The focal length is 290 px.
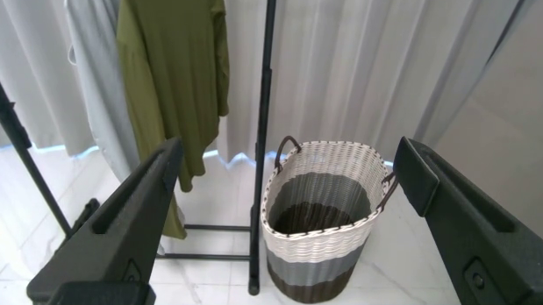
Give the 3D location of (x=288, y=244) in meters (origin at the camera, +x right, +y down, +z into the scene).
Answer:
(0.042, 0.232, 0.719)

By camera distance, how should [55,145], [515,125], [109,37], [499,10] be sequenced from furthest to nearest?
[55,145] > [499,10] > [515,125] > [109,37]

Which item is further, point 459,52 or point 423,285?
point 459,52

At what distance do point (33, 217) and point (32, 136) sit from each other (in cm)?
57.4

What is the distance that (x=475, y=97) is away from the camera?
4.173 feet

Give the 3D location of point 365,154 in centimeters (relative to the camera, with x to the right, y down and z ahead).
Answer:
(35.7, 0.9, 108.9)

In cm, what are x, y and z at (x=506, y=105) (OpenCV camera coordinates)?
(91.3, -18.2, 110.4)

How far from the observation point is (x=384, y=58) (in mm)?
1337

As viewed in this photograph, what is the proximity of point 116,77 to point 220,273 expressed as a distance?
0.810 metres

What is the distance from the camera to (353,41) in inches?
50.13

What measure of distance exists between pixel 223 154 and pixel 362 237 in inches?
38.65

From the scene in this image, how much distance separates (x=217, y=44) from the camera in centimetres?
83.1

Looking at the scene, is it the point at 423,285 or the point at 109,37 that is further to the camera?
the point at 423,285

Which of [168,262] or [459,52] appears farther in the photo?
[459,52]

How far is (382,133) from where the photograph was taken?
1.614m

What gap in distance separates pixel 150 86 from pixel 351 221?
0.929 m

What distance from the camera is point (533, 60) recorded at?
1.022 metres

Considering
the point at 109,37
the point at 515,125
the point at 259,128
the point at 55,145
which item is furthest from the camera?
the point at 55,145

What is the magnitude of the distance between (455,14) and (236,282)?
57.69 inches

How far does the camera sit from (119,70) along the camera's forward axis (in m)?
0.548

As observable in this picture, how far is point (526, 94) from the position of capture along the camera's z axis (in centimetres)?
102.8

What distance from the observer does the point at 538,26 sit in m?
1.026

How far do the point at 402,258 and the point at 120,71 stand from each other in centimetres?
123.2
